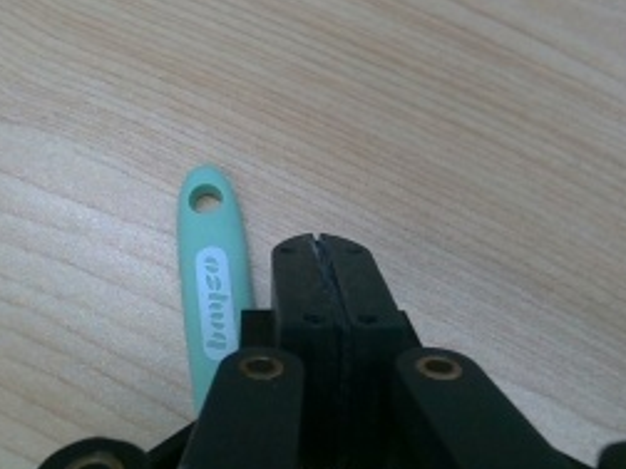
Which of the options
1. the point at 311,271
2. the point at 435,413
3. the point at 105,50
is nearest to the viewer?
the point at 435,413

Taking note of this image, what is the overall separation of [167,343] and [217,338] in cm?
1.3

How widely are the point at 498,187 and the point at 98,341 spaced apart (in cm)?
10.0

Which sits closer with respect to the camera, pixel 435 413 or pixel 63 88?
pixel 435 413

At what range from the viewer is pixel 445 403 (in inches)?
2.55

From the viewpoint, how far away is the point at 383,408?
7.7 centimetres

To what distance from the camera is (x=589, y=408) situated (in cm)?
11.7

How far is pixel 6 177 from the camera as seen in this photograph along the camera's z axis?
129mm

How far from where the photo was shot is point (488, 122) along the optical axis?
13.9 centimetres

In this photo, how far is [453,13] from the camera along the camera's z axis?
15.0cm

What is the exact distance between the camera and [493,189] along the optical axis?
0.133 metres

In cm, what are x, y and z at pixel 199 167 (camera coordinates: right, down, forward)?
(-2.7, -1.6, 12.7)

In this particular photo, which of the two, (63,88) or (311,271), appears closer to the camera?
(311,271)

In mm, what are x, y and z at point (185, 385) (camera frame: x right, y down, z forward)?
(-28, 33, 114)

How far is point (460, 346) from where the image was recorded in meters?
0.120

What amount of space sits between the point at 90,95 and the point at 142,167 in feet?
0.086

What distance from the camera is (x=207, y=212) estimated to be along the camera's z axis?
0.127 m

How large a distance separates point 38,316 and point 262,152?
65 millimetres

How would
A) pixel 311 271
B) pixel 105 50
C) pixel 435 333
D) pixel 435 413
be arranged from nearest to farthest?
pixel 435 413
pixel 311 271
pixel 435 333
pixel 105 50

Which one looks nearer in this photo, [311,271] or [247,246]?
[311,271]

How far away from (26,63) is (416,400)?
0.134 metres

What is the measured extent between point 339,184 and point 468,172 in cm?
3.1

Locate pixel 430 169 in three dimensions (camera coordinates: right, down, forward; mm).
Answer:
(28, -16, 134)
